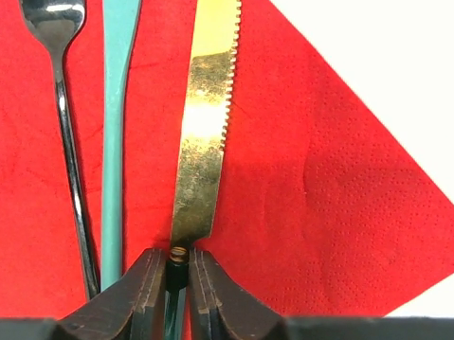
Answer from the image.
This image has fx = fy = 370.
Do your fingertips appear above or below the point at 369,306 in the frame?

Above.

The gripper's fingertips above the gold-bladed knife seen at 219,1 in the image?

No.

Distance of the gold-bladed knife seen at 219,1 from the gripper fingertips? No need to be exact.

About 4 inches.

